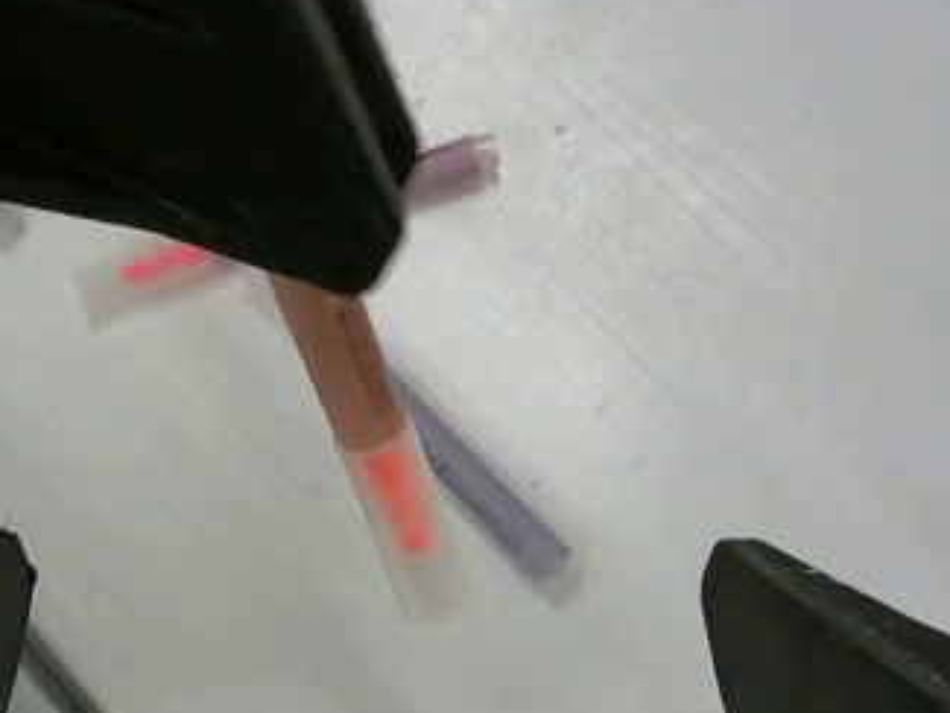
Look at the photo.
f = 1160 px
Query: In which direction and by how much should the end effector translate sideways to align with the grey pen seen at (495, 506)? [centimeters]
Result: right: 3.4 cm
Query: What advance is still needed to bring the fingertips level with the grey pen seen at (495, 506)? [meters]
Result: 0.087 m
